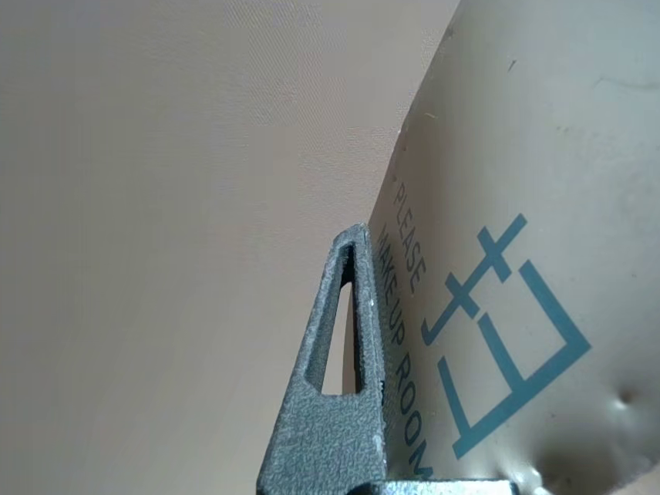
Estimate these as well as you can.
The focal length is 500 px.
Depth comparison of the point at (110,132) and the point at (102,449): the farther is the point at (102,449).
Depth comparison of the point at (166,335) and the point at (160,143): the farther is the point at (166,335).
Straight-line distance, the point at (149,99) to the point at (110,132): 27 millimeters.
Measured from the camera, the point at (205,15) is 251 millimeters away.
A string stretched from the point at (166,335) to the point at (102,449) would measure 137 millimeters.
The camera depth at the point at (149,99) is 264 millimeters.
